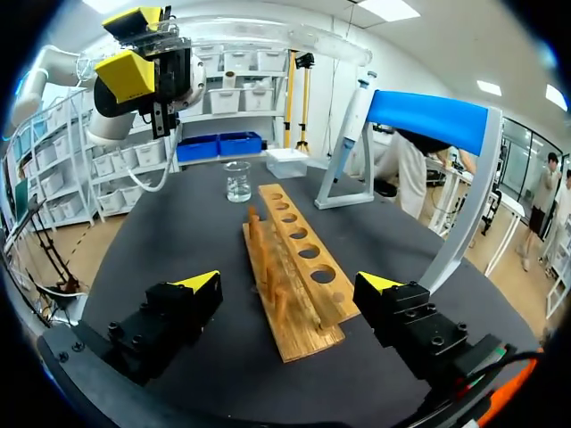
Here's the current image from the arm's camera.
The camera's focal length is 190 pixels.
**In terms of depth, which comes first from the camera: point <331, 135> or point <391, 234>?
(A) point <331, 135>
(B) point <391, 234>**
(B) point <391, 234>

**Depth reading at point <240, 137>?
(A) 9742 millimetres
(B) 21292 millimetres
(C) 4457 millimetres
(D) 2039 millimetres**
(D) 2039 millimetres

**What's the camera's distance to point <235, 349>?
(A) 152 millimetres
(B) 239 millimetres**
(A) 152 millimetres

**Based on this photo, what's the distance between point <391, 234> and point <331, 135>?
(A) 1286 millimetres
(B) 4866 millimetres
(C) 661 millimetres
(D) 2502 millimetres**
(D) 2502 millimetres

